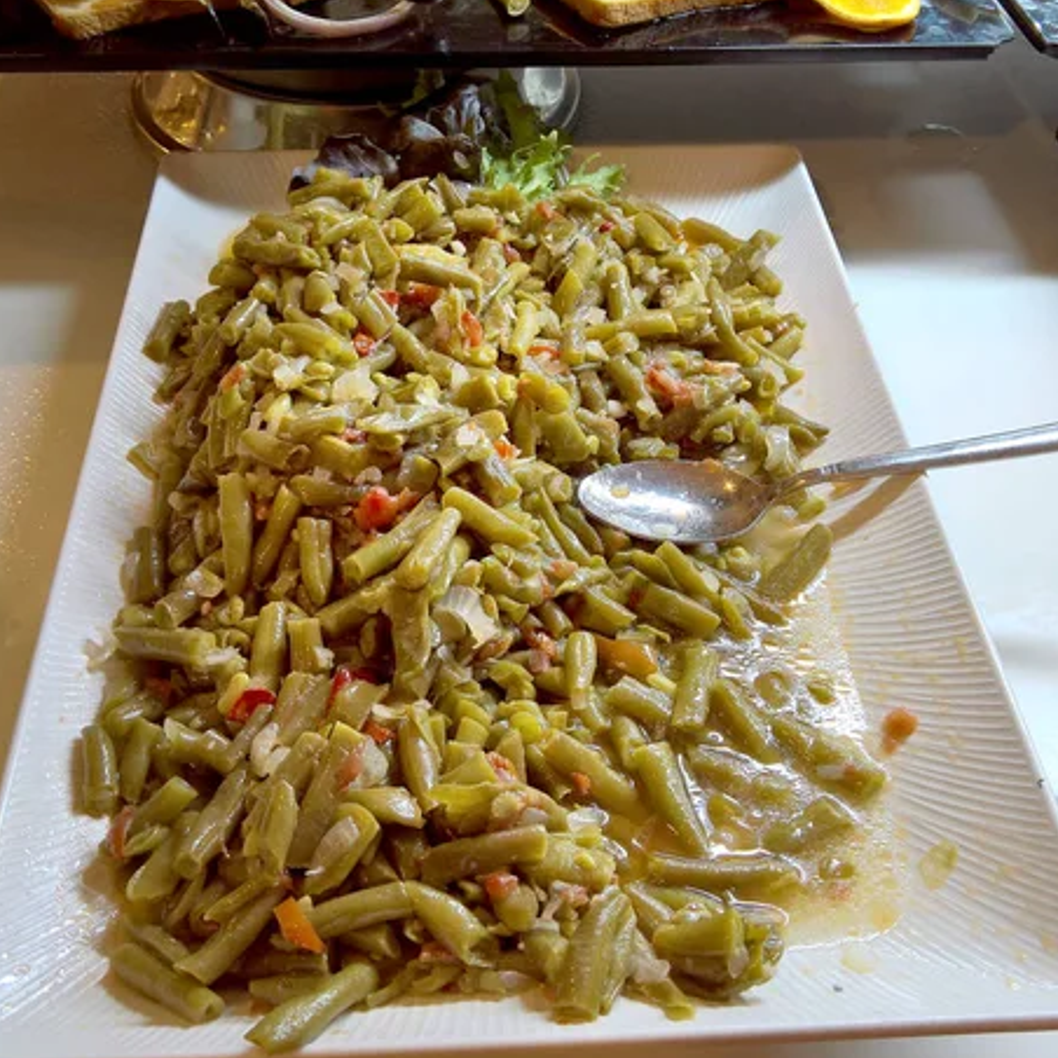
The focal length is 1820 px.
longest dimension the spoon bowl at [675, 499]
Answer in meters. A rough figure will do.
0.06 m
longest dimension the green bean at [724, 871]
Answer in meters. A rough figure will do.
0.04 m
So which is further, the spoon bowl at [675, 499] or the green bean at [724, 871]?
the spoon bowl
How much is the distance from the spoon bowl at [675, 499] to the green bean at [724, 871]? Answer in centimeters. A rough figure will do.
13 cm
